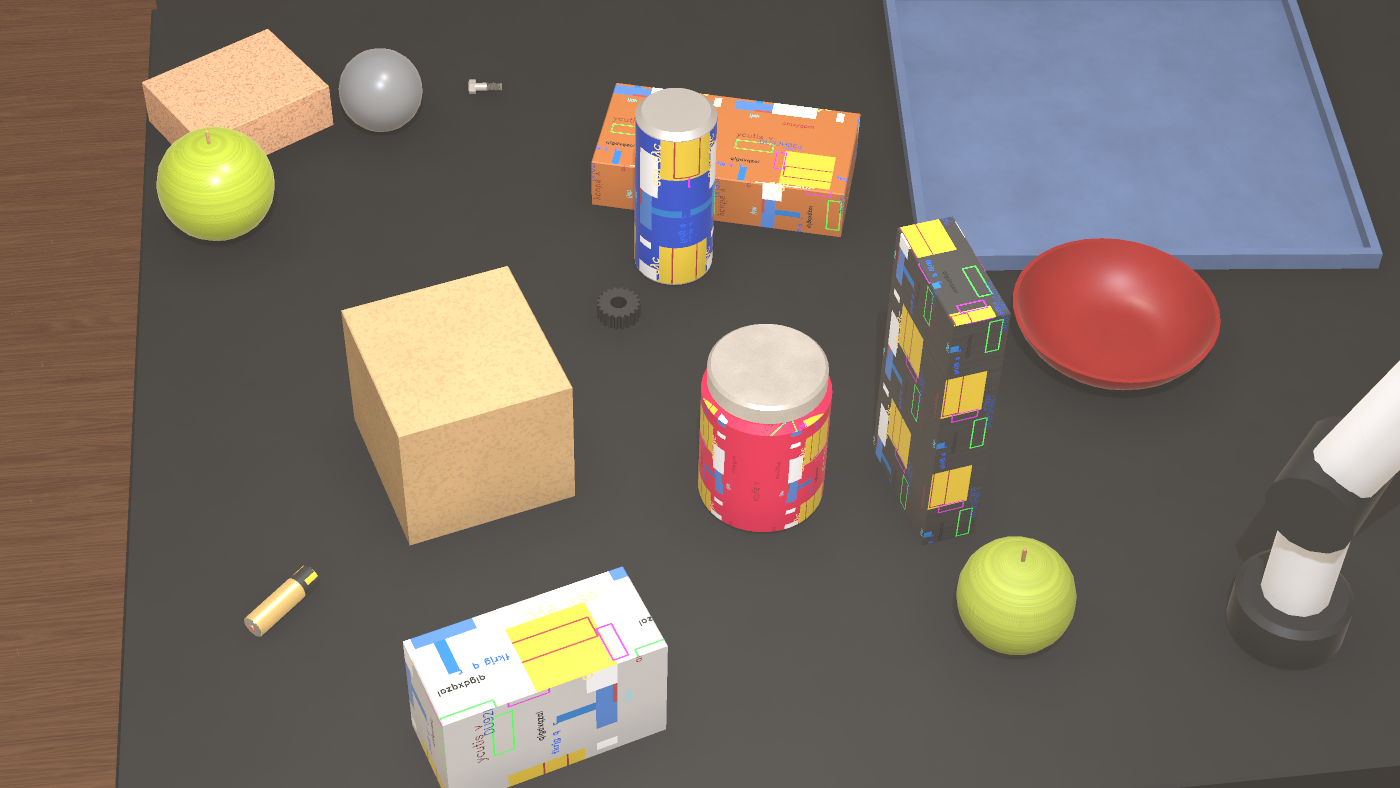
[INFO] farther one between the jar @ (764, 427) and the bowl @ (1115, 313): the bowl
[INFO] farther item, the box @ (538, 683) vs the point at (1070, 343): the point at (1070, 343)
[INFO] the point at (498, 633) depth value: 127 cm
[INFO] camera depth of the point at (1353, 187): 164 cm
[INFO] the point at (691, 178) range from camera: 151 cm
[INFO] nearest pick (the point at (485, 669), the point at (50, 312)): the point at (485, 669)
